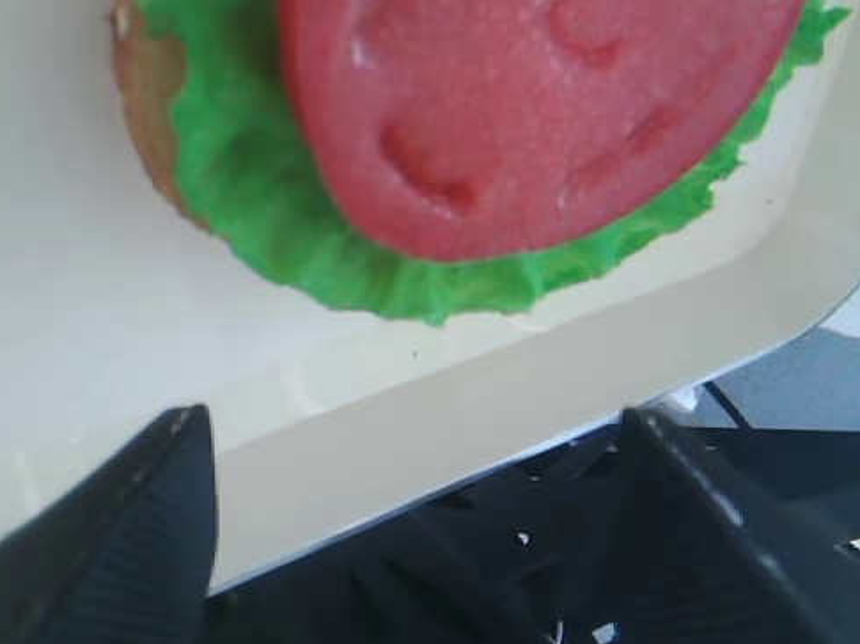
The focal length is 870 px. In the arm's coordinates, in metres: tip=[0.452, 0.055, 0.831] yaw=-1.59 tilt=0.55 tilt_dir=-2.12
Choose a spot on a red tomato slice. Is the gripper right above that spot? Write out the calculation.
Red tomato slice: pixel (523, 38)
Where the gripper would land: (334, 323)
Error right in the picture ≈ 0.021 m
Error up in the picture ≈ 0.050 m
Picture right, in the arm's axes = (cos(yaw), sin(yaw)) = (cos(-1.59), sin(-1.59)) = (-0.019, -1.000)
Picture up, in the arm's axes = (-sin(yaw), cos(yaw)) = (1.000, -0.019)
Move = error right × picture right + error up × picture up = 0.021 × (-0.019, -1.000) + 0.050 × (1.000, -0.019) = (0.050, -0.022) m
New position = tip + move = (0.452, 0.055) + (0.050, -0.022) = (0.502, 0.033) m
Distance to move = √(0.050² + (-0.022)²) = 0.055 m
Lined up (within 0.02 m)? 0.055 ≥ 0.02, so no
